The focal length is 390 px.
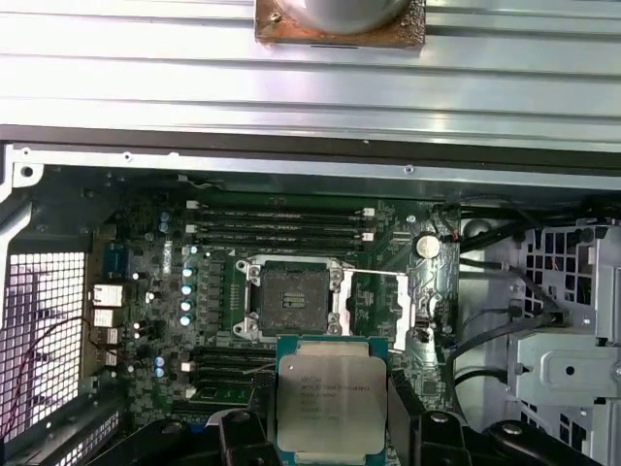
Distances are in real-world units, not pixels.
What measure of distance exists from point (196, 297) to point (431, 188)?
0.700 ft

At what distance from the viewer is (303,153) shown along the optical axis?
0.188m

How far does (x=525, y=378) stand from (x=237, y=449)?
23.3cm

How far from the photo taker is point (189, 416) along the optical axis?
0.326m

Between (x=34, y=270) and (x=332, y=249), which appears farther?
(x=332, y=249)

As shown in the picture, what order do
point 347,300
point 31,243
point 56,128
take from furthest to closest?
point 347,300 > point 31,243 > point 56,128

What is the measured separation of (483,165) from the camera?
189 mm

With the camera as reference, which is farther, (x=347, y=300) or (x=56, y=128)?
(x=347, y=300)

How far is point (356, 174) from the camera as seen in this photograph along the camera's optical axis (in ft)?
0.614

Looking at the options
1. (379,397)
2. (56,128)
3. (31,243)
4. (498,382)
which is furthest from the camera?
(498,382)

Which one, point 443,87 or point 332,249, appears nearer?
point 332,249

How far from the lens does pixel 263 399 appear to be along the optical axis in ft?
0.425

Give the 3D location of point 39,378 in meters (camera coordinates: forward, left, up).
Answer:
(0.249, 0.176, -0.092)

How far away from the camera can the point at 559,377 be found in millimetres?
253

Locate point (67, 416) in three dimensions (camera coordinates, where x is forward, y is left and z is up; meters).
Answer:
(0.276, 0.175, -0.131)

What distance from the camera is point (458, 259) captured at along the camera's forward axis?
33.8cm

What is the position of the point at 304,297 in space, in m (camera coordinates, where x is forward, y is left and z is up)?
(0.333, 0.004, -0.052)

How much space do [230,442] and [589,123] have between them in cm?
42.3

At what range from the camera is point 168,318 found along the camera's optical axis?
1.095ft

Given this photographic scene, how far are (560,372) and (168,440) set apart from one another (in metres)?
0.259

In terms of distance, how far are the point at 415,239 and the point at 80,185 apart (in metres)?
0.257

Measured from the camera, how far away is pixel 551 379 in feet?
0.830

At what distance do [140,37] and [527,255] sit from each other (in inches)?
16.12
